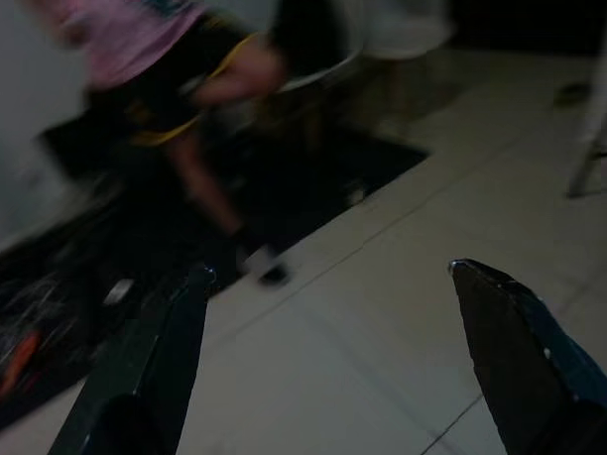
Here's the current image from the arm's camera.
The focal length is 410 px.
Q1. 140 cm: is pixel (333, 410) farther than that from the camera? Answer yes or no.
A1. no

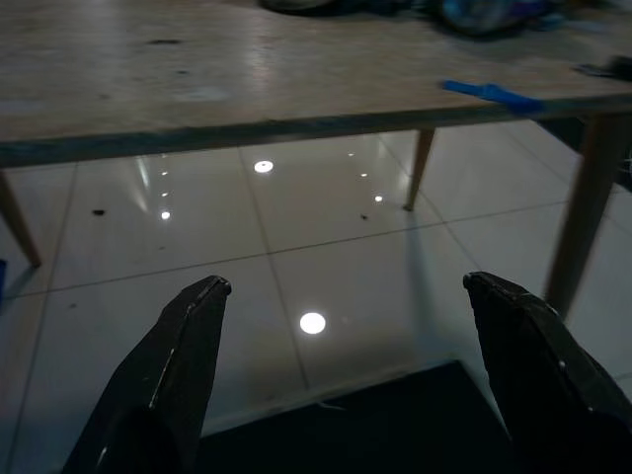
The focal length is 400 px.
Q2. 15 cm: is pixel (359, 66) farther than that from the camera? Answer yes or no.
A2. yes

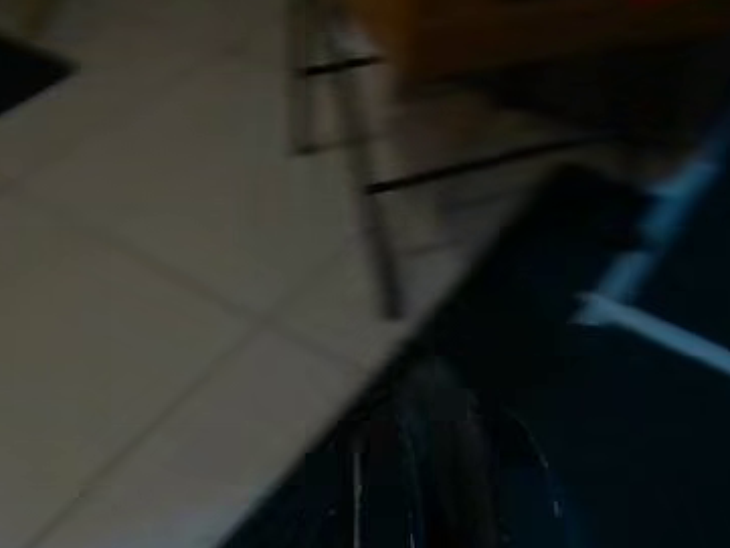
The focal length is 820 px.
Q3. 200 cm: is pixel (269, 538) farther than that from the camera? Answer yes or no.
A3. no

